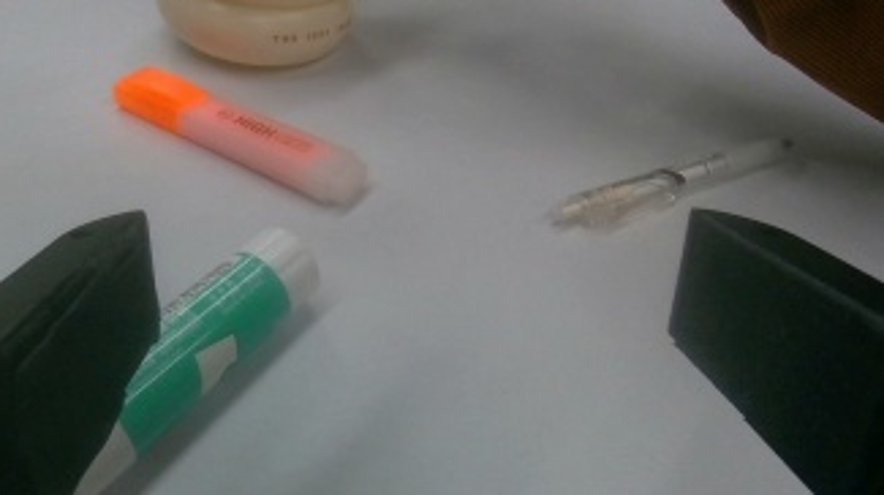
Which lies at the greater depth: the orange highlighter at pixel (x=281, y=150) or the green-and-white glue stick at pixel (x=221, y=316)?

The orange highlighter

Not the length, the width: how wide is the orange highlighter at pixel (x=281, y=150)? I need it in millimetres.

22 millimetres

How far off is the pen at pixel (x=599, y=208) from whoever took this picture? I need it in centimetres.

23.6 centimetres

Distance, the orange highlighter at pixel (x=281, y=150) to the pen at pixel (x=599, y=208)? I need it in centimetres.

12.9 centimetres

